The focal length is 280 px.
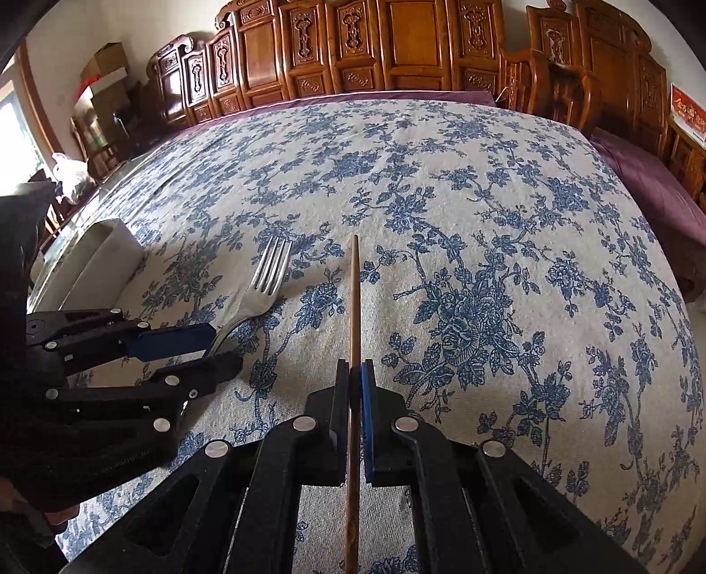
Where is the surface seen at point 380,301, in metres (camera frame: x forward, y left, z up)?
(0.167, -0.016, -0.009)

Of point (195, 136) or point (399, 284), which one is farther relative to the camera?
point (195, 136)

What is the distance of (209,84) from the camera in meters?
1.078

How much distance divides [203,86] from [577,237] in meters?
1.734

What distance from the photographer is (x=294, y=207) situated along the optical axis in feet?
0.803

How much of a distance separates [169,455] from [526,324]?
185 millimetres

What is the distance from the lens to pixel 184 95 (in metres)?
1.151

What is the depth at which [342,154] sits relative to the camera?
0.302 metres

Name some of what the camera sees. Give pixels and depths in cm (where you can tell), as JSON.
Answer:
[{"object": "thin wooden chopstick", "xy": [353, 289], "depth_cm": 15.7}, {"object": "white container", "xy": [105, 257]}]

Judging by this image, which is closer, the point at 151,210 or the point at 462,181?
the point at 462,181

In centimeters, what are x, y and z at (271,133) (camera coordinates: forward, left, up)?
(40.8, 13.7, 25.9)

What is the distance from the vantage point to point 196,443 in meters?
0.125

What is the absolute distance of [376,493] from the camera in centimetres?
10.2

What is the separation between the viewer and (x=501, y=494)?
0.149ft

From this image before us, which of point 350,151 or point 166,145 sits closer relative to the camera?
point 350,151

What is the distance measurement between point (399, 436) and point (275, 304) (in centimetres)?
12.8

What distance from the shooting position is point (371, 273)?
7.17 inches

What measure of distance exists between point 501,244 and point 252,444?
0.633 feet
